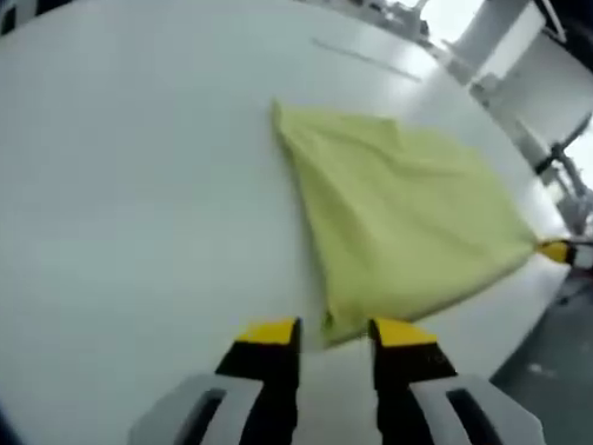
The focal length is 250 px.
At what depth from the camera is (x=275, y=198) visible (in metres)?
0.178

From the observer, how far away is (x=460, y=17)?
107.28 inches

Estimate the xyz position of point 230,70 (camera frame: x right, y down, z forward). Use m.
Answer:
(-0.087, -0.182, 0.257)

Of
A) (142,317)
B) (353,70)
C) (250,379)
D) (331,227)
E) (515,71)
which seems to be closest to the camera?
(250,379)

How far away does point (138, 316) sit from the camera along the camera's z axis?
4.35 inches

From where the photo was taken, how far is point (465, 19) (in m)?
2.643

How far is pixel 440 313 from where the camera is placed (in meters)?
0.163

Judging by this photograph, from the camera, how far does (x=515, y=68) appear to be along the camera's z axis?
256.9cm

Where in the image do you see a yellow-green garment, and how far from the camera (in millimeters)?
[400,210], 207 millimeters

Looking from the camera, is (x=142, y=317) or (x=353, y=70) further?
(x=353, y=70)

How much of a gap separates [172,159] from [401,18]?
8.789ft

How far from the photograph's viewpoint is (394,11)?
170.4 cm

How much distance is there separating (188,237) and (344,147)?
0.157 m

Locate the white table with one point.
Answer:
(112,198)

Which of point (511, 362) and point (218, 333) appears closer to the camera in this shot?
point (218, 333)

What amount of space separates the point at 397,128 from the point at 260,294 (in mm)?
250

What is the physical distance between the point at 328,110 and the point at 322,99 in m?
0.026

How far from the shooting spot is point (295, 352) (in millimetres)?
90

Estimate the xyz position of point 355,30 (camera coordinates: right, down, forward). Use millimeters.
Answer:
(167, -624, 619)
